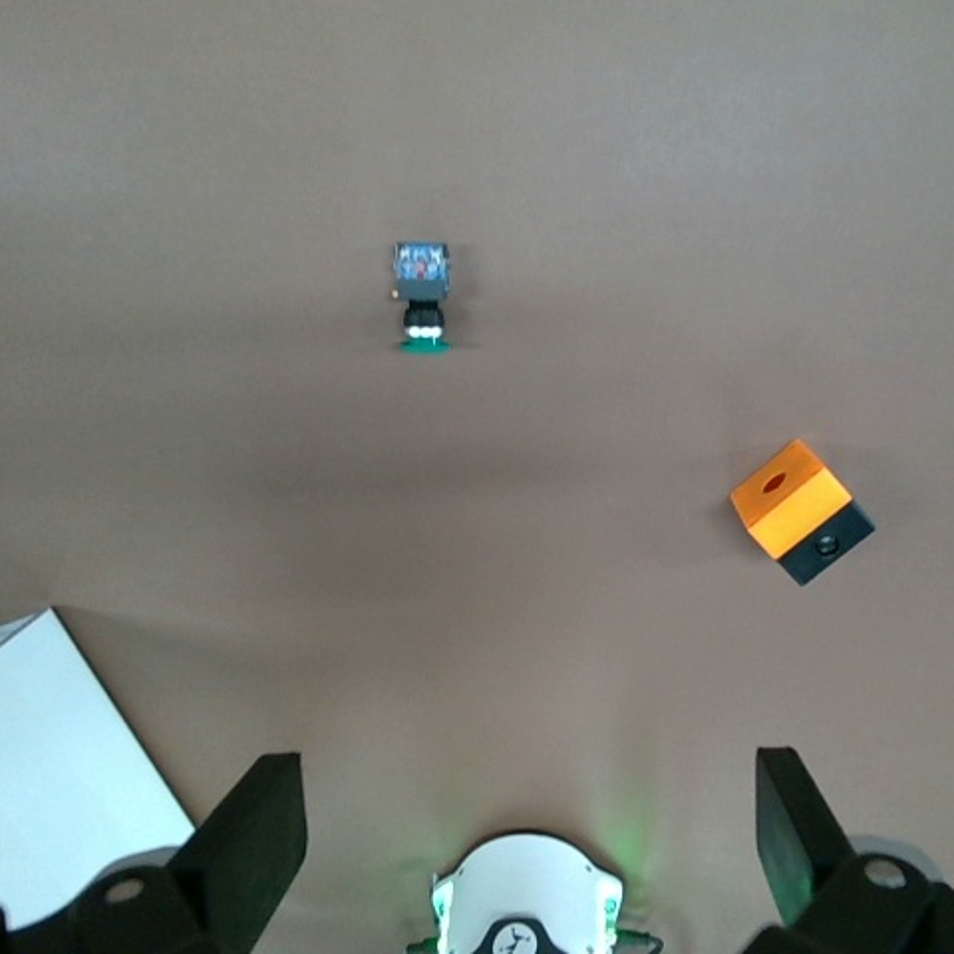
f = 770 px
If I'm facing the camera, should I look to my left or right of the green-capped button at (x=418, y=301) to find the orange cube at (x=801, y=509)?
Answer: left
Suppose the green-capped button at (x=418, y=301) was accidentally set down in the orange cube at (x=801, y=509)'s spot. To return it, should it go left or right in this view?
Answer: left
